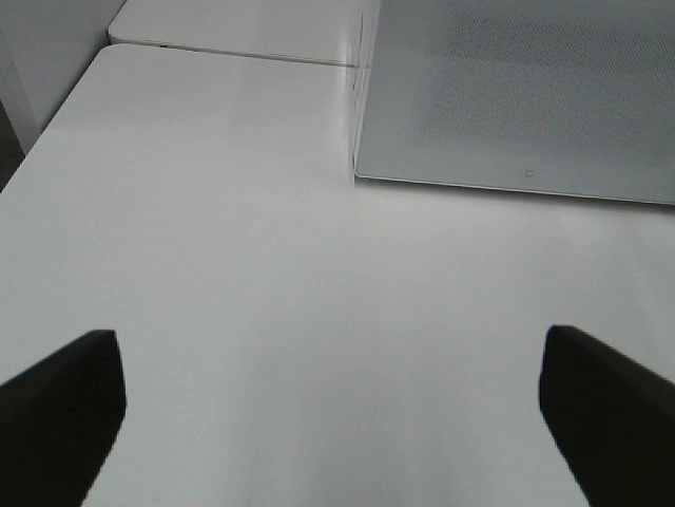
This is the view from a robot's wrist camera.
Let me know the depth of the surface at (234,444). Somewhere near 13.7 inches.
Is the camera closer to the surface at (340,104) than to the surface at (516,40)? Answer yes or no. no
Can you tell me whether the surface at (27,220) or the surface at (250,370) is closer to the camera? The surface at (250,370) is closest.
